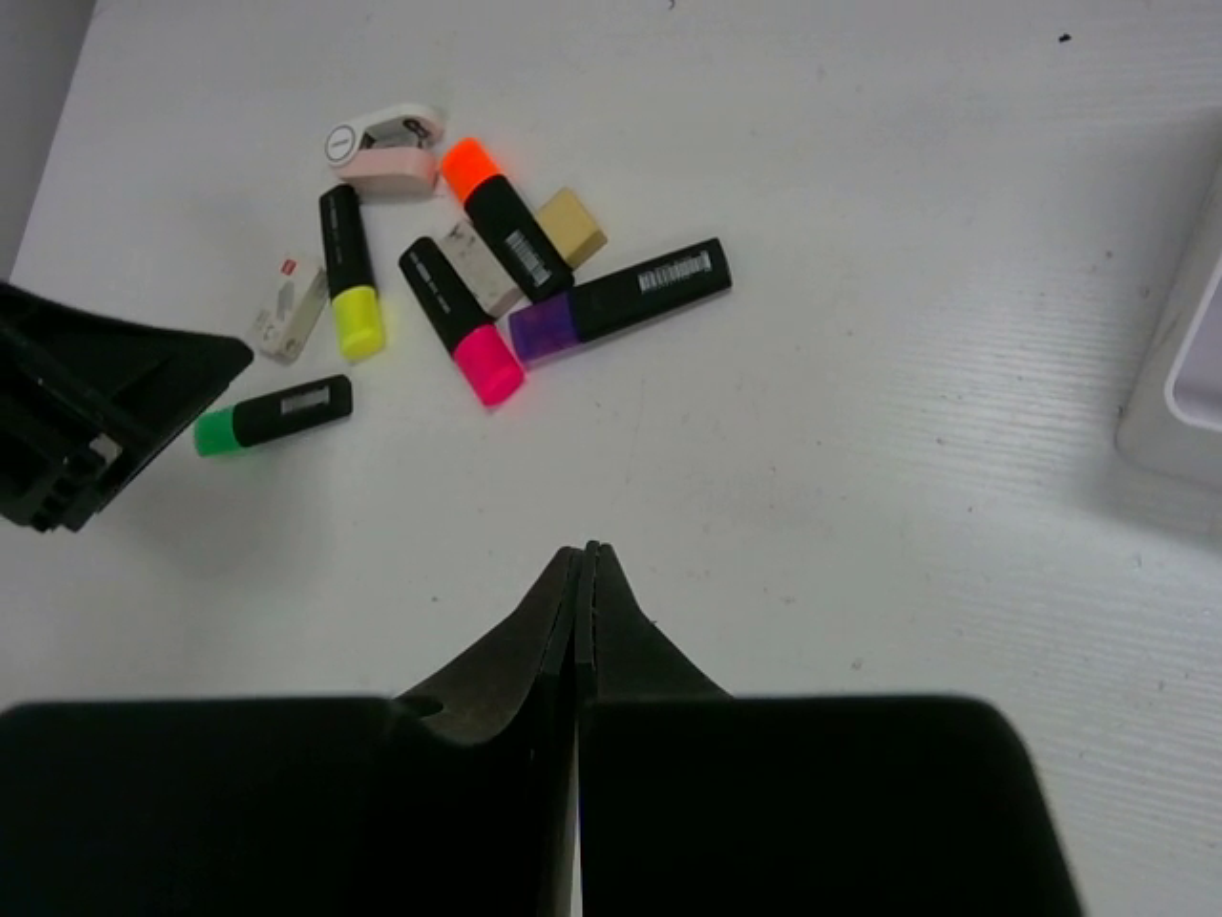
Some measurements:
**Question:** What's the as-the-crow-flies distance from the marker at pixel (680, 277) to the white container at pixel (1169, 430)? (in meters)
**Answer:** Just about 0.188 meters.

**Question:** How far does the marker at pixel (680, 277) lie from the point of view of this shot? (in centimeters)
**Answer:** That's 32.8 centimeters.

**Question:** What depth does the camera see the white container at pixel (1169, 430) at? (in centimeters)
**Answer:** The camera is 20.9 centimeters from the white container at pixel (1169, 430).

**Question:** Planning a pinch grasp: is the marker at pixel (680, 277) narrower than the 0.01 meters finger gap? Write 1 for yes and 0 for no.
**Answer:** 0

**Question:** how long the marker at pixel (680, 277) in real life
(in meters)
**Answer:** It's about 0.104 meters long.

